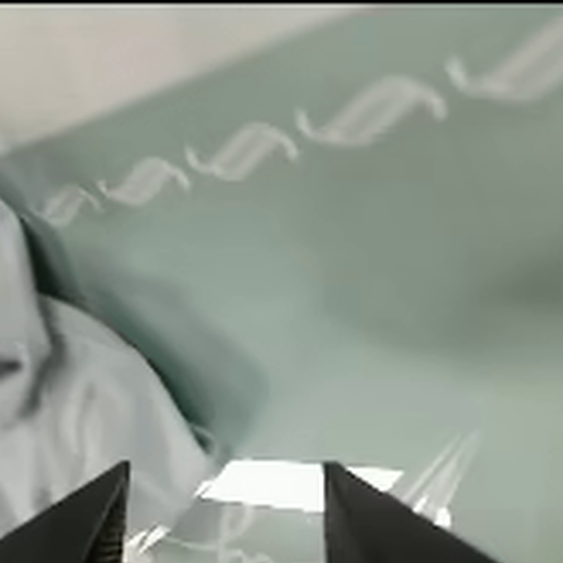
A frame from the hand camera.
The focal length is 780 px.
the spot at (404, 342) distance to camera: 180 mm
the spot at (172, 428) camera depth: 228 mm
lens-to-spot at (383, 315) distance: 182 mm
